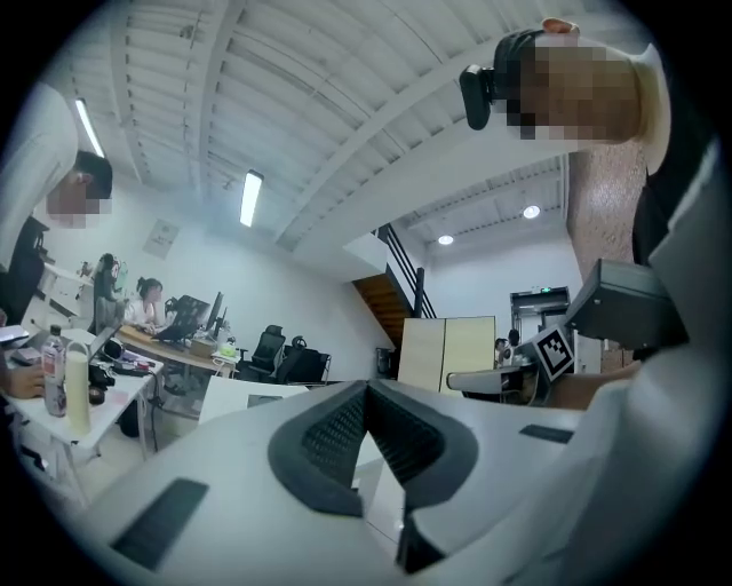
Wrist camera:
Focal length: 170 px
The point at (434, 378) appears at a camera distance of 3.24 m.
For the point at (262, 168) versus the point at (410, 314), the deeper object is the point at (410, 314).
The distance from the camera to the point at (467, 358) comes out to 2.92 m.
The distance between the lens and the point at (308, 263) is 4.11 m.
